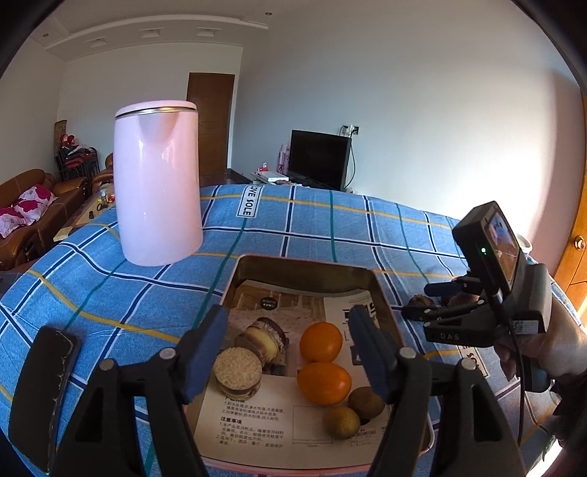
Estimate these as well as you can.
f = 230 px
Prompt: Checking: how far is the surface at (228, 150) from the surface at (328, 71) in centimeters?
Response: About 289.3 cm apart.

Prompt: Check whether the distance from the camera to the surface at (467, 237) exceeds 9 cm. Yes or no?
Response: Yes.

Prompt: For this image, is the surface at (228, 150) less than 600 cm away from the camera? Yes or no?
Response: Yes.

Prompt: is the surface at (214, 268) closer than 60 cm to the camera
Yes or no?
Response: Yes.

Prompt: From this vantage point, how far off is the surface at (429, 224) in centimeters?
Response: 42.9 cm or so.

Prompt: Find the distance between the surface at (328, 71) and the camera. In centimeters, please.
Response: Somewhere near 158.2 cm.

